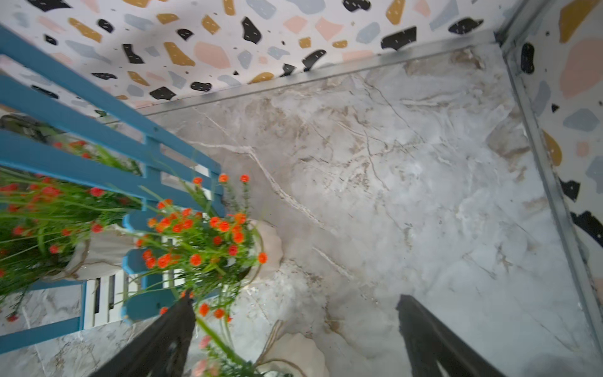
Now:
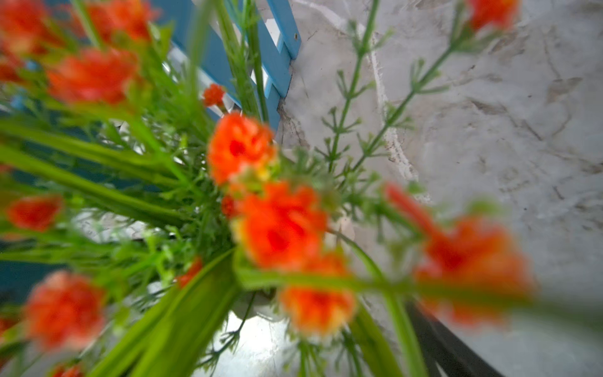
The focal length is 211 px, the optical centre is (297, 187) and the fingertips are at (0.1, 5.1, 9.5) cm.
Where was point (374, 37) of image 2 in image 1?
[252, 149]
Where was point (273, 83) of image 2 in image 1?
[213, 192]
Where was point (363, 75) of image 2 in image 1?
[255, 167]
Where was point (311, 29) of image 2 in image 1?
[222, 157]
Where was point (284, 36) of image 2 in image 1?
[209, 169]
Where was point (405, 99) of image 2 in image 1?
[276, 169]
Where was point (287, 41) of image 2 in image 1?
[212, 170]
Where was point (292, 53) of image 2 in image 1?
[217, 172]
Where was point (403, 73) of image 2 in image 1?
[271, 159]
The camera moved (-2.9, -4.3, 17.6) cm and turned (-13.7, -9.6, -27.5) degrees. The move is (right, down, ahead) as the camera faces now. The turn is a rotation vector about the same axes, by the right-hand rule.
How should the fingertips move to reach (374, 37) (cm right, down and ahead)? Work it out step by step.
Same point in image 1: (252, 149)
Lens distortion: small
Without the rotation = (252, 149) rotated by (13.7, 9.6, 27.5) degrees = (321, 87)
Parallax in x = 321 - 374 = -53 px
Pixels from centre = 321 - 297 = 24 px
Depth = (focal length × move right - pixels from centre × move ahead) / parallax = (211 × (-2.9) - 24 × 17.6) / (-53) = (-611.9 - 422.4) / (-53) = -1034.3 / (-53) = 19.5 cm
Right of the camera ≈ 7.2 cm
Down from the camera ≈ -13.0 cm
From the fingertips = (right, down, depth) - fingertips = (7.2, -13.0, 19.5) - (0.1, 5.1, 9.5) = (7.1, -18.1, 10.0) cm
Would the fingertips close on that exact spot? no
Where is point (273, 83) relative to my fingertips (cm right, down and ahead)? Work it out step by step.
Same point in image 1: (213, 192)
Lens distortion: small, but non-square pixels can throw off triangulation
Depth ≈ 18.5 cm
Right of the camera ≈ -2.1 cm
Down from the camera ≈ -8.5 cm
From the fingertips = (right, down, depth) - fingertips = (-2.1, -8.5, 18.5) - (0.1, 5.1, 9.5) = (-2.2, -13.6, 9.0) cm
Would the fingertips close on that exact spot? no
